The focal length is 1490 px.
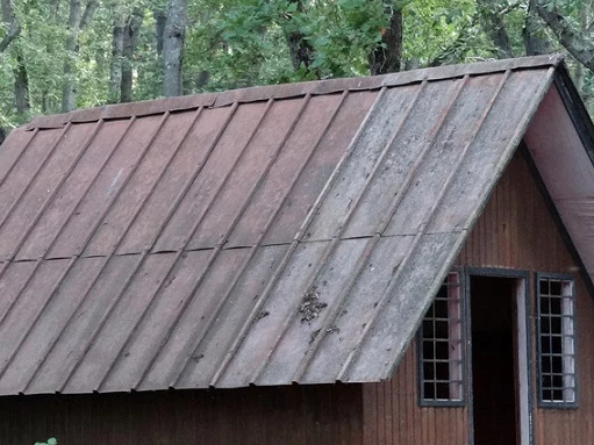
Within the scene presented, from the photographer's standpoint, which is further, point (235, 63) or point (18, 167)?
point (235, 63)

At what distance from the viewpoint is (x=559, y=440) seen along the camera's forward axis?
624 inches

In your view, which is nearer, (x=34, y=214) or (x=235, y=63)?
(x=34, y=214)

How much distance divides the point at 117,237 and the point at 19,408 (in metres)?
2.14

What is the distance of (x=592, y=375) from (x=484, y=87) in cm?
355

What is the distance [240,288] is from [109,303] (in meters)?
1.51

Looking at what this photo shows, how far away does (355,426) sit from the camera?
13680 mm

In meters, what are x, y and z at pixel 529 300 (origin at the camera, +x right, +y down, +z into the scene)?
(2.43, 0.82, 15.70)

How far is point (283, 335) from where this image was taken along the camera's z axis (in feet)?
44.4

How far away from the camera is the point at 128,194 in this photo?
53.2 ft

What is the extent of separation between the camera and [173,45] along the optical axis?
2663 centimetres

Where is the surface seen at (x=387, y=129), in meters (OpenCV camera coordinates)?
(0.92, -0.94, 15.22)

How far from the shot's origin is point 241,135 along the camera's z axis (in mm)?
16150

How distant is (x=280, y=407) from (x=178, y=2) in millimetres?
13831

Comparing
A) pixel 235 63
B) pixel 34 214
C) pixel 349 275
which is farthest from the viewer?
pixel 235 63

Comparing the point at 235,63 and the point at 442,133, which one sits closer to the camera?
the point at 442,133

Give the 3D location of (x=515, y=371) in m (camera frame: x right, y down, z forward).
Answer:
(2.31, 1.57, 15.81)

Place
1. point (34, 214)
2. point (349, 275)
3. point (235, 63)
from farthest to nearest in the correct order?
point (235, 63) > point (34, 214) > point (349, 275)

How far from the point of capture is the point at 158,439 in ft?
48.7

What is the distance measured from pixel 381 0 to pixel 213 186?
24.3ft

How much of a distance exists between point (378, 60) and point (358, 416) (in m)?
10.7

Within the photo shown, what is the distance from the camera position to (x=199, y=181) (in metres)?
15.8

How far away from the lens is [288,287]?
1400 centimetres
